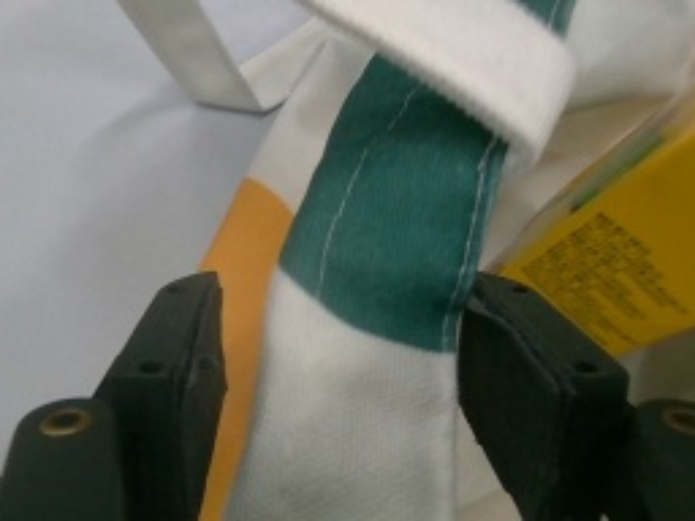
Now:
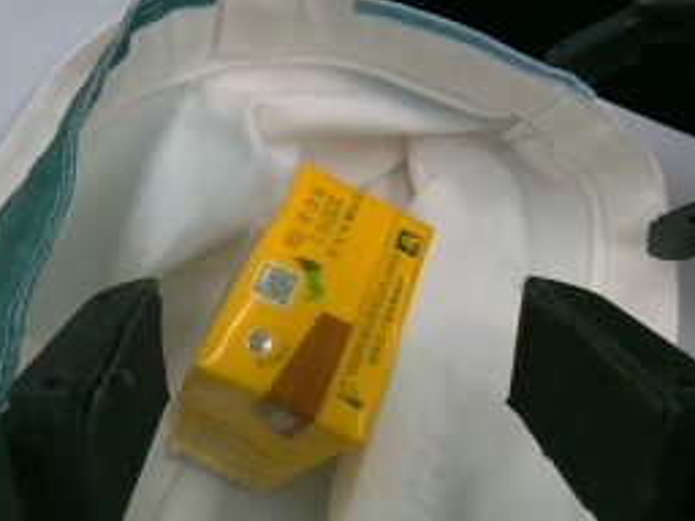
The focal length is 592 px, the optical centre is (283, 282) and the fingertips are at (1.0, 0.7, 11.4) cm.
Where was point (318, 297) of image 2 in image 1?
out of view
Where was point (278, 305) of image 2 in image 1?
out of view
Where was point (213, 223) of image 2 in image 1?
[621, 72]
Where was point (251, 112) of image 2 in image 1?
out of view
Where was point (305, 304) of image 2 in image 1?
out of view
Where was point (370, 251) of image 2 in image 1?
out of view
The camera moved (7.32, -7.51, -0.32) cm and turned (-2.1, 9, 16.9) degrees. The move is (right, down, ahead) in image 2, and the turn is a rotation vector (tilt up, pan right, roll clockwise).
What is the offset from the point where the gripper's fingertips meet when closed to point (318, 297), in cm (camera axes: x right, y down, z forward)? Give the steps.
In image 1: out of view, so can't triangulate
Depth by eye ≈ 14.1 cm
Right of the camera = (x − centre x) × depth ÷ focal length = (318 − 283) × 14.1 ÷ 592 = 0.8 cm
Down from the camera = (y − centre y) × depth ÷ focal length = (297 − 282) × 14.1 ÷ 592 = 0.4 cm
From the fingertips = (right, down, depth) − fingertips = (0.8, 0.4, 14.1) − (1.0, 0.7, 11.4) = (-0.2, -0.3, 2.7) cm
Between the fingers? no
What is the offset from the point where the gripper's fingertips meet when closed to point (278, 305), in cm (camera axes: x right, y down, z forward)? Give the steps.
In image 1: out of view, so can't triangulate
Depth by eye ≈ 13.7 cm
Right of the camera = (x − centre x) × depth ÷ focal length = (278 − 283) × 13.7 ÷ 592 = -0.1 cm
Down from the camera = (y − centre y) × depth ÷ focal length = (305 − 282) × 13.7 ÷ 592 = 0.5 cm
From the fingertips = (right, down, depth) − fingertips = (-0.1, 0.5, 13.7) − (1.0, 0.7, 11.4) = (-1.1, -0.2, 2.3) cm
Between the fingers? no
